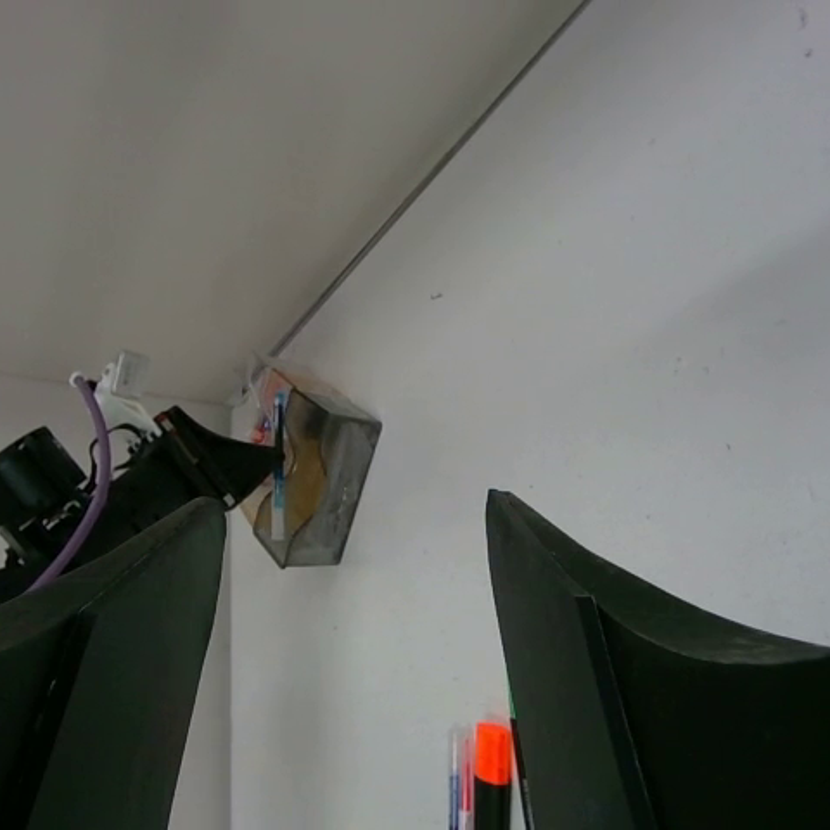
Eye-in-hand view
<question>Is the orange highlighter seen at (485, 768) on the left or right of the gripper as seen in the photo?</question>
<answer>right</answer>
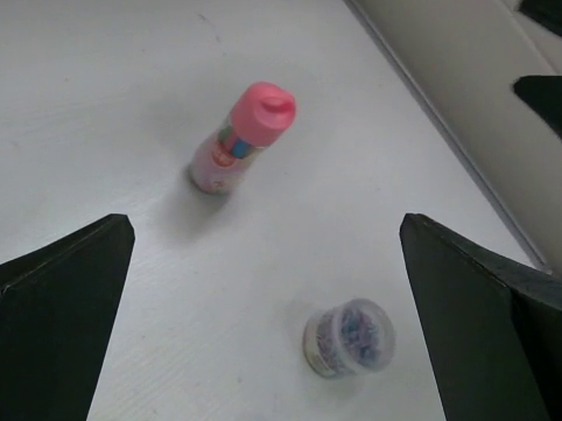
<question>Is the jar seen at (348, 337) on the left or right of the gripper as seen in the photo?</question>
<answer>right</answer>
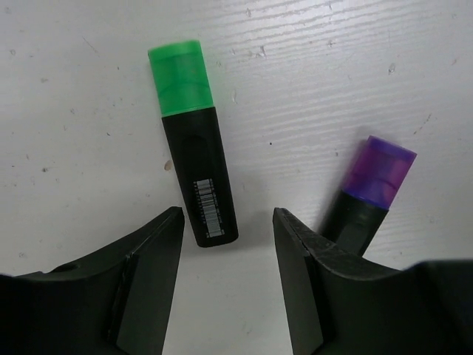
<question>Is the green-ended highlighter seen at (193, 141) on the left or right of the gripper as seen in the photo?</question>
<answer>left</answer>
